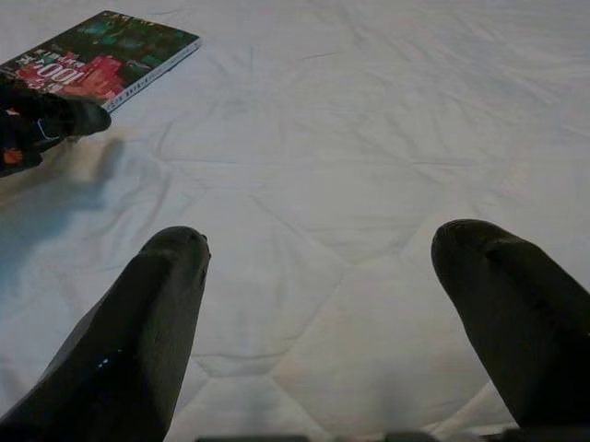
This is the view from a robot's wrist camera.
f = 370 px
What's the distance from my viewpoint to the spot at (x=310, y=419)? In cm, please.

23.3 centimetres

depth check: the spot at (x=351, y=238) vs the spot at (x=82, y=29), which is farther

the spot at (x=82, y=29)

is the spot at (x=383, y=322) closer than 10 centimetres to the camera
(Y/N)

N

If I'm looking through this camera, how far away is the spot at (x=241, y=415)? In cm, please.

23.0 centimetres

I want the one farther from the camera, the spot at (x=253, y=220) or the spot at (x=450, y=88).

the spot at (x=450, y=88)

